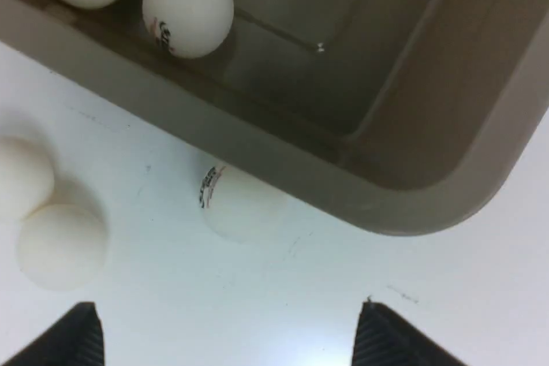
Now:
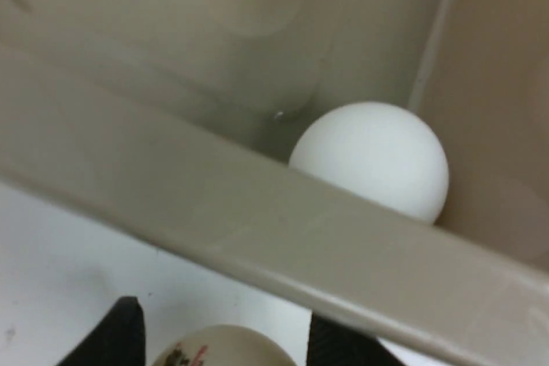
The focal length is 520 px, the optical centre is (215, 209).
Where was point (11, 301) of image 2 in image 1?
[148, 150]
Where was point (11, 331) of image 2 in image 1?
[148, 166]
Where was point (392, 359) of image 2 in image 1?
on the gripper
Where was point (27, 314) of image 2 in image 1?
[156, 158]
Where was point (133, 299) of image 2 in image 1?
on the gripper
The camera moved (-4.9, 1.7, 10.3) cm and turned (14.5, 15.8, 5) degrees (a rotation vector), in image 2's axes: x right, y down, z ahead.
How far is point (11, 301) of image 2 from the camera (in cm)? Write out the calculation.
Same point in image 1: (148, 150)
Lens distortion: small
With the camera's turn undone = (148, 150) rotated by (-14.5, -15.8, -5) degrees = (-8, 297)
Shift in x = -8 − 11 = -19 px
Pixels from centre = -8 − 215 = -223 px
Depth = (focal length × move right − pixels from centre × move ahead) / shift = (520 × (-4.9) − (-223) × 10.3) / (-19) = (-2548 − (-2296.9)) / (-19) = -251.1 / (-19) = 13.2 cm
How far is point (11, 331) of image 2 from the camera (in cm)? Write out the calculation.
Same point in image 1: (148, 166)
Lens distortion: small
With the camera's turn undone = (148, 166) rotated by (-14.5, -15.8, -5) degrees = (-8, 315)
Shift in x = -8 − 11 = -19 px
Pixels from centre = -8 − 215 = -223 px
Depth = (focal length × move right − pixels from centre × move ahead) / shift = (520 × (-4.9) − (-223) × 10.3) / (-19) = (-2548 − (-2296.9)) / (-19) = -251.1 / (-19) = 13.2 cm
